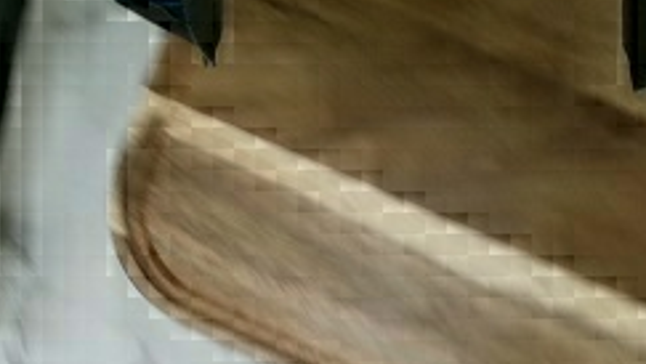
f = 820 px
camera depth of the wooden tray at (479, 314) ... 14.1 inches
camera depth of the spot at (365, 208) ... 14.2 inches
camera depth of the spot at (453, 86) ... 14.4 inches
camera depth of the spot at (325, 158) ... 14.2 inches
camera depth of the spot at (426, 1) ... 14.5 inches
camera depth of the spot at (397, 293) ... 14.1 inches
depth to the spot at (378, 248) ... 14.1 inches
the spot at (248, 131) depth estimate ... 14.2 inches
